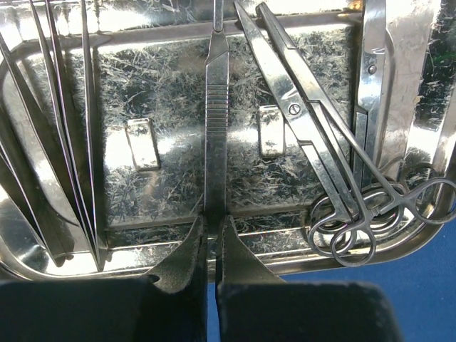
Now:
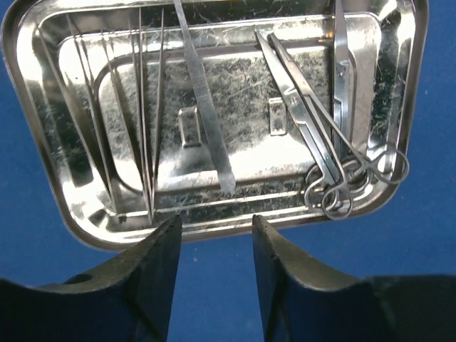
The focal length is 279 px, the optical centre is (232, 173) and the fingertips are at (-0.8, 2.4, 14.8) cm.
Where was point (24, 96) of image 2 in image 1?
out of view
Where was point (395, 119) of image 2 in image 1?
[447, 134]
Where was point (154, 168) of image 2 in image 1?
[93, 199]
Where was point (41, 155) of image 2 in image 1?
out of view
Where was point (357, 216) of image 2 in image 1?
[380, 262]
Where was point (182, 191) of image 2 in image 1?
[141, 226]
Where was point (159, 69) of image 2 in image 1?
[86, 62]
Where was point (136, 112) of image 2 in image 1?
[57, 126]
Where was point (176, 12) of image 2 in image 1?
out of view
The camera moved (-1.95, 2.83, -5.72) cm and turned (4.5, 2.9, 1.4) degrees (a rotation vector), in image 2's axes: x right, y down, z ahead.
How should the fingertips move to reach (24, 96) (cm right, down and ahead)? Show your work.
Match in image 1: out of view, so can't triangulate
Depth ~ 15.9 cm
Right of the camera ~ -12.1 cm
Down from the camera ~ -4.5 cm
Offset = (right, down, depth) - fingertips = (-12.1, -4.5, 15.9) - (-0.8, 2.4, 14.8) = (-11.3, -6.9, 1.1) cm
Between the fingers? no
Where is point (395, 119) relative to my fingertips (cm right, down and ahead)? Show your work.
Match in image 1: (447, 134)
Lens distortion: small
Without the rotation = (447, 134) rotated by (-4.5, -2.9, -1.4) degrees = (423, 152)
Shift in y = 152 - 119 = 33 px
Pixels from centre = 152 - 173 = -21 px
Depth = (focal length * move down - pixels from centre * move ahead) / shift = (279 * 2.83 - (-21) * (-5.72)) / 33 = (789.57 - 120.12) / 33 = 669.45 / 33 = 20.3 cm
Right of the camera ~ 12.0 cm
Down from the camera ~ -4.0 cm
Offset = (right, down, depth) - fingertips = (12.0, -4.0, 20.3) - (-0.8, 2.4, 14.8) = (12.8, -6.4, 5.5) cm
Between the fingers? no
